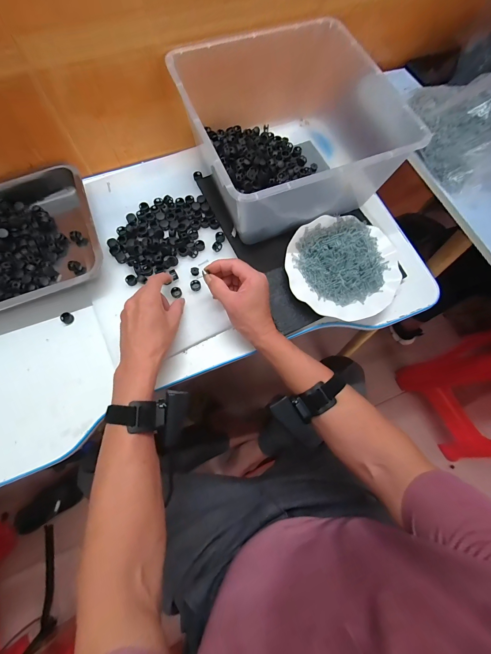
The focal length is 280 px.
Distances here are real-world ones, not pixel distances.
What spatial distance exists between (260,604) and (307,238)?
476 millimetres

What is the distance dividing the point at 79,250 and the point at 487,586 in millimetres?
638

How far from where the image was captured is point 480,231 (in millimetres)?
444

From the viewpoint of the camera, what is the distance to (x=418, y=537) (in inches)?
10.84

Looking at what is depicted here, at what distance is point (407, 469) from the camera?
0.317 metres

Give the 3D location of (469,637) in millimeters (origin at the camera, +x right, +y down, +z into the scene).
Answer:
(152, 210, 188)

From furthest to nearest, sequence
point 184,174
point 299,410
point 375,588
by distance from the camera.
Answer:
point 184,174
point 299,410
point 375,588

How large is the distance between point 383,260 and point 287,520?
442mm

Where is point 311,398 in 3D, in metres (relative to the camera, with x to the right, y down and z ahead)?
(0.091, 0.098, 0.382)

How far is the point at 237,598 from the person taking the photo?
294 millimetres

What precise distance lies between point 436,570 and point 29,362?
562 mm

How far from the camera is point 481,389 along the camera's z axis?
107.1 centimetres

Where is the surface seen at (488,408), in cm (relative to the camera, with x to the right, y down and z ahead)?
(95.4, 32.2, 109.0)

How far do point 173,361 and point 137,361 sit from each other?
0.086 metres

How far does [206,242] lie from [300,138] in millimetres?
313

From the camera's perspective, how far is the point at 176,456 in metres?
0.704

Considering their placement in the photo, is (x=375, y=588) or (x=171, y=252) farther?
(x=171, y=252)

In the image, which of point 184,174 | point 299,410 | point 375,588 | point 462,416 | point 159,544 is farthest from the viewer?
point 462,416

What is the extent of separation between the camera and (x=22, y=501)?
97.8 centimetres

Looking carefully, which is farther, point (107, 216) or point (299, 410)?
point (107, 216)

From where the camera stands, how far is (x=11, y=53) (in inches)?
14.74

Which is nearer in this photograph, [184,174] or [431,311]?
[184,174]

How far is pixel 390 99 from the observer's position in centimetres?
43.0
